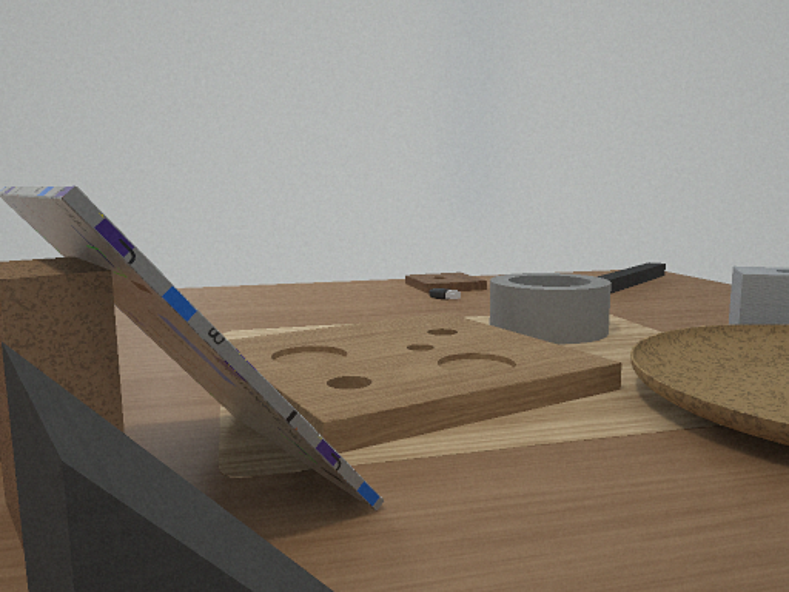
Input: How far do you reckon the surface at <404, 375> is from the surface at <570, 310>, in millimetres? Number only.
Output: 215
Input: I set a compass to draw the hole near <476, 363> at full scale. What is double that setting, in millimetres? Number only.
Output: 53
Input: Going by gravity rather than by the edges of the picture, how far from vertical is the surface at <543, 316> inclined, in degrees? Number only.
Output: 0
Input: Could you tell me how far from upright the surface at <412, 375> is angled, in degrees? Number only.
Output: 90
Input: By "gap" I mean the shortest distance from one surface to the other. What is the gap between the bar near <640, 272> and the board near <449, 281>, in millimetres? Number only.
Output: 128
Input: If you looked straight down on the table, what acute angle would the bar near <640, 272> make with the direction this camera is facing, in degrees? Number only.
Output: 40
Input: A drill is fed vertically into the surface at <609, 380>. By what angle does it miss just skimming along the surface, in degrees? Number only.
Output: 0
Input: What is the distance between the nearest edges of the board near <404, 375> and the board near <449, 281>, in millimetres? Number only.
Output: 228
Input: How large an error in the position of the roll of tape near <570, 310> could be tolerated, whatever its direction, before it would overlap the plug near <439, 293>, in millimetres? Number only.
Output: 125
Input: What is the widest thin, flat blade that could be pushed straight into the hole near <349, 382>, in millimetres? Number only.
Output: 28
